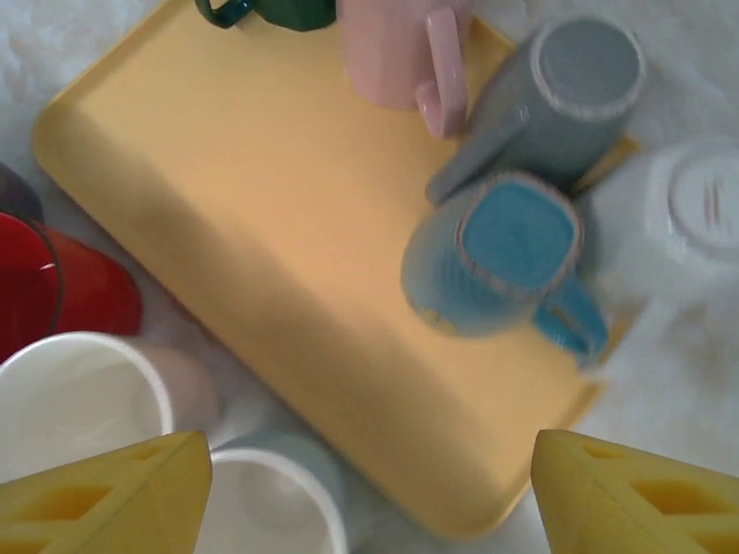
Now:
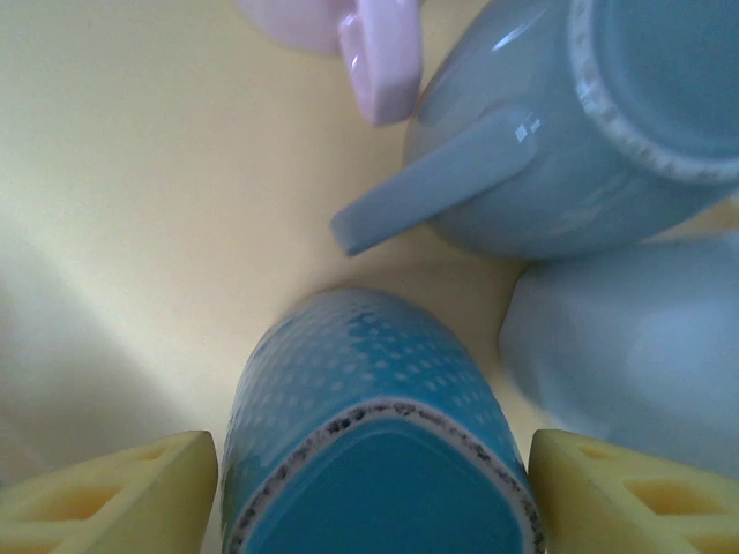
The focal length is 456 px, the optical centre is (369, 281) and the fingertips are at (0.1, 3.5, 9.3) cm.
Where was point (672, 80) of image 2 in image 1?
[573, 80]
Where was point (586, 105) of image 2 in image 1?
[542, 93]
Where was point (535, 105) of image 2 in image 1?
[523, 100]
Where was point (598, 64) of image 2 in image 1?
[543, 76]
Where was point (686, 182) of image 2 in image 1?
[592, 122]
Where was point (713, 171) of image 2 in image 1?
[600, 113]
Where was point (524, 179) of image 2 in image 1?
[525, 137]
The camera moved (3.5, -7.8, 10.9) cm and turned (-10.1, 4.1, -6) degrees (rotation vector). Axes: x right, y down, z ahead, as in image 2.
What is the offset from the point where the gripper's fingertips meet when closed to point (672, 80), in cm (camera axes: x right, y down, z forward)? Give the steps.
Match in image 1: (573, 80)
Lens distortion: small
Without the rotation = (573, 80) rotated by (10.1, -4.1, 6) degrees = (577, 7)
Disparity in x = 577 - 672 = -95 px
Pixels from centre = 577 - 369 = 208 px
Depth = (focal length * move right - pixels from centre * move ahead) / disparity = (456 * 3.5 - 208 * 10.9) / (-95) = (1596 - 2267.2) / (-95) = -671.2 / (-95) = 7.1 cm
Right of the camera = (x - centre x) * depth / focal length = (672 - 369) * 7.1 / 456 = 4.7 cm
Down from the camera = (y - centre y) * depth / focal length = (80 - 281) * 7.1 / 456 = -3.1 cm
Offset = (right, down, depth) - fingertips = (4.7, -3.1, 7.1) - (0.1, 3.5, 9.3) = (4.6, -6.6, -2.2) cm
Between the fingers? no
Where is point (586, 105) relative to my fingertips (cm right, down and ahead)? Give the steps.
Match in image 1: (542, 93)
Lens distortion: small
Without the rotation = (542, 93) rotated by (10.1, -4.1, 6) degrees = (543, 17)
Disparity in y = 17 - 105 = -88 px
Pixels from centre = 17 - 281 = -264 px
Depth = (focal length * move down - pixels from centre * move ahead) / disparity = (456 * (-7.8) - (-264) * 10.9) / (-88) = (-3556.8 - (-2877.6)) / (-88) = -679.2 / (-88) = 7.7 cm
Right of the camera = (x - centre x) * depth / focal length = (586 - 369) * 7.7 / 456 = 3.7 cm
Down from the camera = (y - centre y) * depth / focal length = (105 - 281) * 7.7 / 456 = -3.0 cm
Offset = (right, down, depth) - fingertips = (3.7, -3.0, 7.7) - (0.1, 3.5, 9.3) = (3.6, -6.5, -1.6) cm
Between the fingers? no
